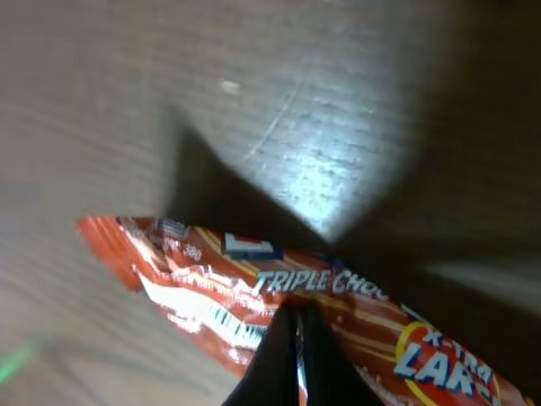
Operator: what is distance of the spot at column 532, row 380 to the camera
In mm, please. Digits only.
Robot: 89
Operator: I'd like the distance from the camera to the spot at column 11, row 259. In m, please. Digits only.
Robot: 0.176
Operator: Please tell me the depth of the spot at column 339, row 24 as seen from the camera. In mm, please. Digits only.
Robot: 73
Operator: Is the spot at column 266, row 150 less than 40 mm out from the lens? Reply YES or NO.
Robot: NO
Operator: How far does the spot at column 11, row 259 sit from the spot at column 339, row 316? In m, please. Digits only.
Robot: 0.163
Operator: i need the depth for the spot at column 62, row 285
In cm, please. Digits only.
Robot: 16.7
